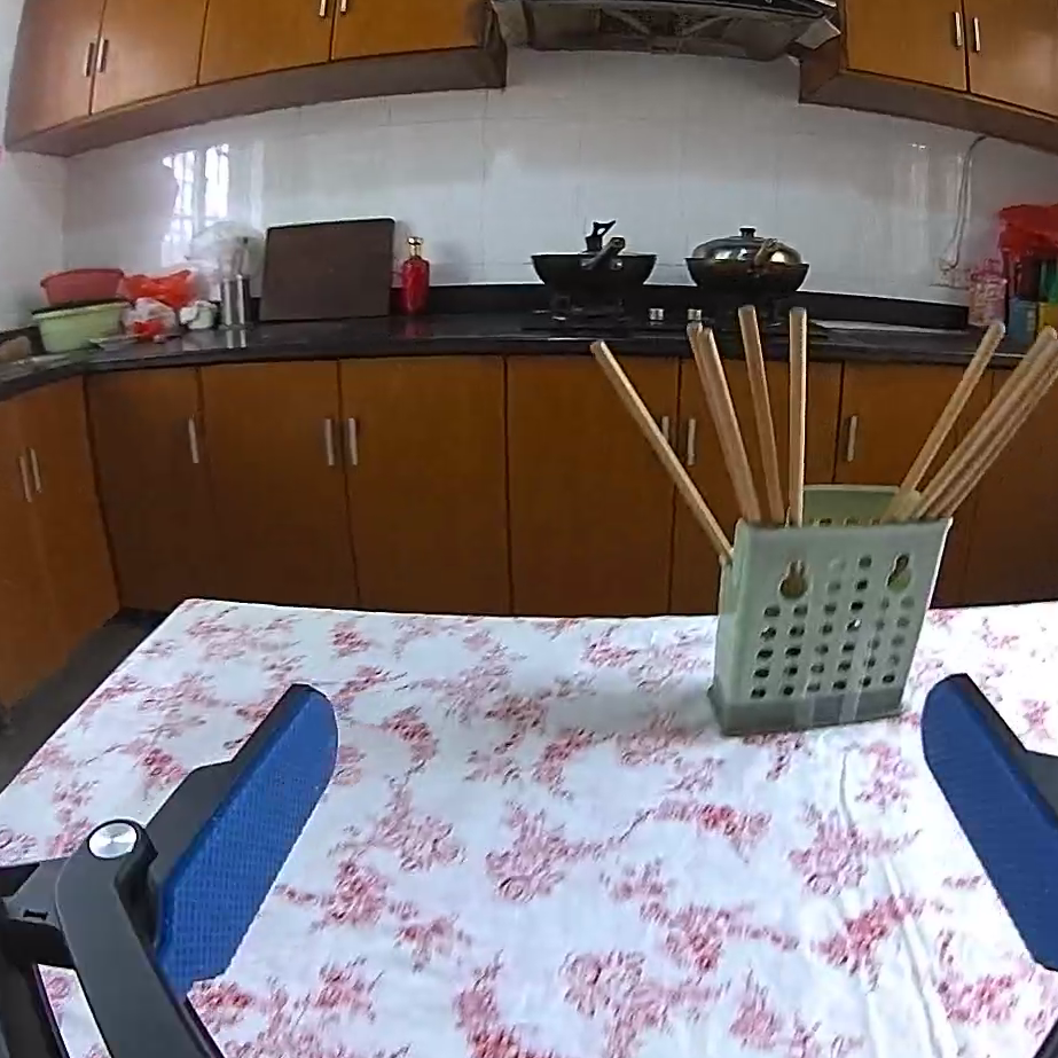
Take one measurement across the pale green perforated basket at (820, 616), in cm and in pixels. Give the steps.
Actual span ≈ 15.3 cm
Edges: (817, 725), (842, 486)
Span in pixels = √((842 - 817)² + (725 - 486)²) = 240 px
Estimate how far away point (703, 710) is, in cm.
44.1
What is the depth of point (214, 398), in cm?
143.9
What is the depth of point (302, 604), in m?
1.605
